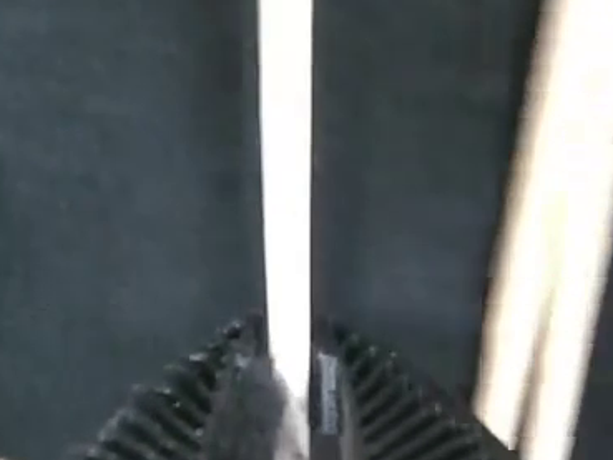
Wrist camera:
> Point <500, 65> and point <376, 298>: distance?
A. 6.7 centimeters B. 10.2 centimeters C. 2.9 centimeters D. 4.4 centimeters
D. 4.4 centimeters
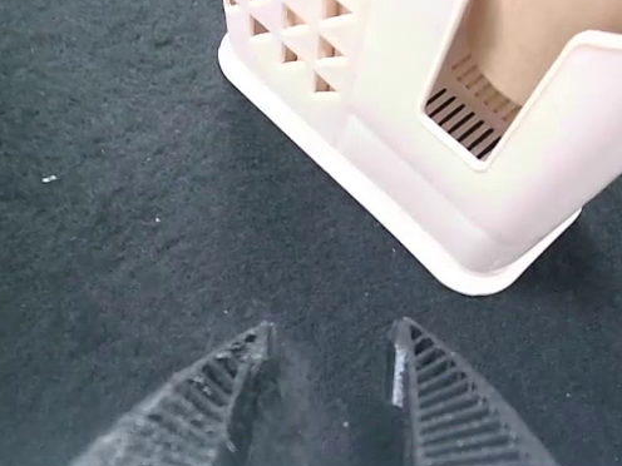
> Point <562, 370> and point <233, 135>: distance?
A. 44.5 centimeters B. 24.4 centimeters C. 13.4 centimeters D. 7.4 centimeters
C. 13.4 centimeters
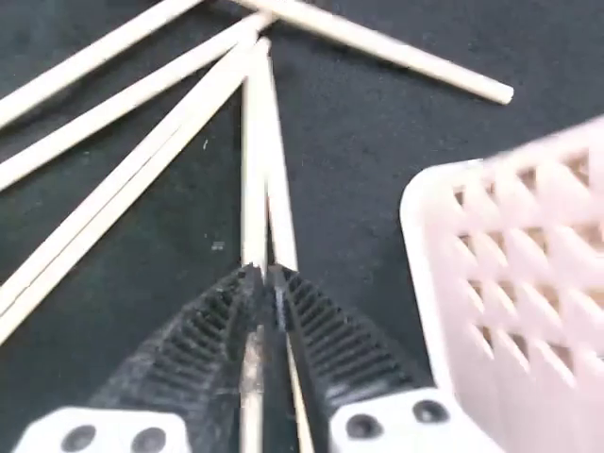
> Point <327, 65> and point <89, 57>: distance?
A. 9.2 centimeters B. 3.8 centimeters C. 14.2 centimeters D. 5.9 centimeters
A. 9.2 centimeters
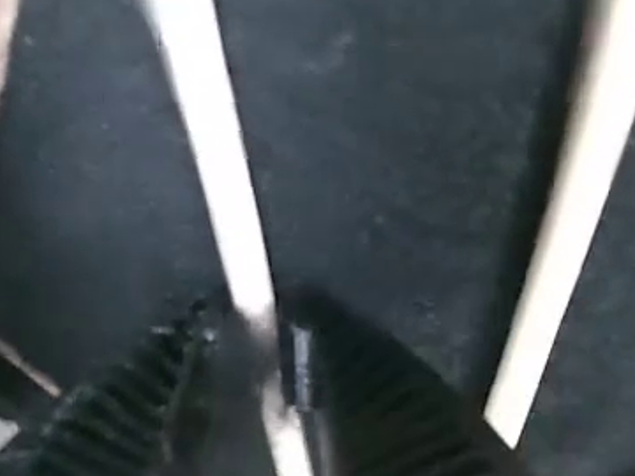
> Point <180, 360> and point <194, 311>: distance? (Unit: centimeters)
0.9 centimeters
